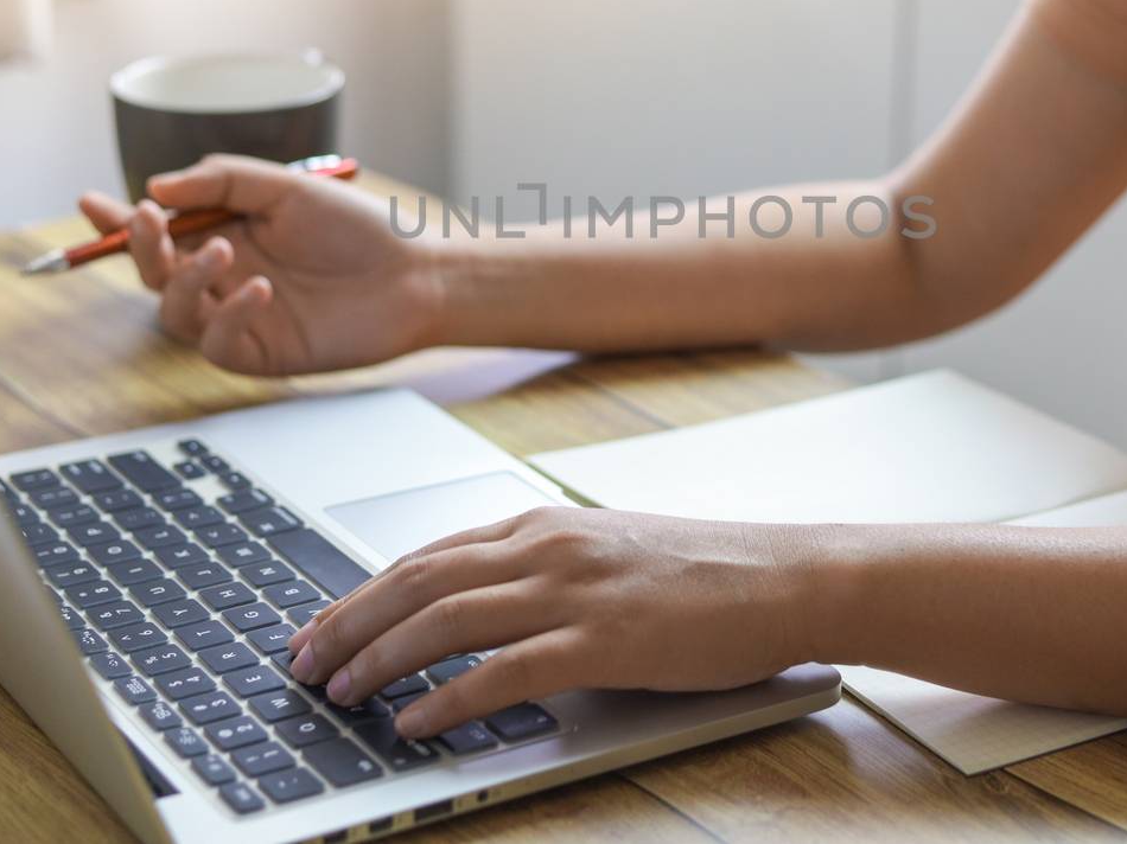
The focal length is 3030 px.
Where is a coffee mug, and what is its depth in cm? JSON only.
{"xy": [222, 110], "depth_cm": 126.2}
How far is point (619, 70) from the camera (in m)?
1.88
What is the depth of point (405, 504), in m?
1.02
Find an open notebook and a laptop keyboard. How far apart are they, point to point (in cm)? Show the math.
Open notebook: at (902, 484), depth ≈ 105.8 cm
Laptop keyboard: at (224, 626), depth ≈ 93.3 cm
Gap in the image plane ≈ 22.1 cm
Depth gap = 105.8 - 93.3 = 12.5 cm
Straight-line distance = √(gap in the image plane² + depth gap²) = √(22.1² + 12.5²) = 25.4 cm
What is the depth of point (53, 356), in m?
1.17
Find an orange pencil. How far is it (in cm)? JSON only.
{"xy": [179, 223], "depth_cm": 118.3}
